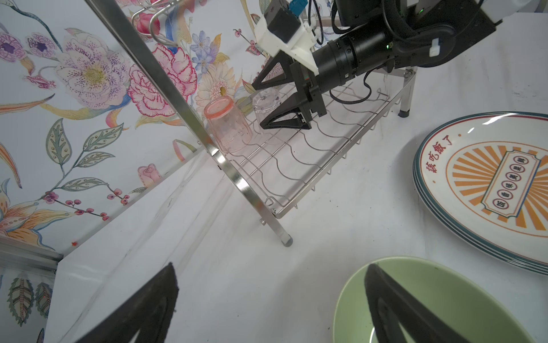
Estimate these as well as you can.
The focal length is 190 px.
Input: Turned upside down by a half turn, would the image show the white sunburst plate at x=480, y=165 in its right half?
Output: no
Input: If the robot kept only the right half of the image, would the white sunburst plate at x=480, y=165 still be visible?
Output: yes
